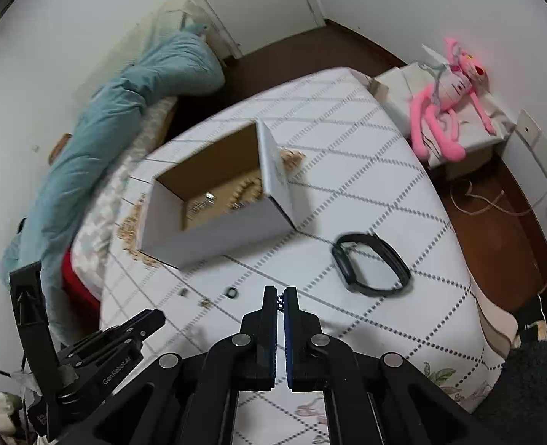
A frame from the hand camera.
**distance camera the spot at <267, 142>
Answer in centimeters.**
About 23.8 cm from the camera.

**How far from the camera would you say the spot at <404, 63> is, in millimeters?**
I'd estimate 829 mm.

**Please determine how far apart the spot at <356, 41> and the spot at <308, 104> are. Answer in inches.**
~59.9 in

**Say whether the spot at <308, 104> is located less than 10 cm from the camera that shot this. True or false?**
false

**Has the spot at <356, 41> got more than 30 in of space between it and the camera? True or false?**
true

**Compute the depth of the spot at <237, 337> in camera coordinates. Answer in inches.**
I'd estimate 2.9 in.

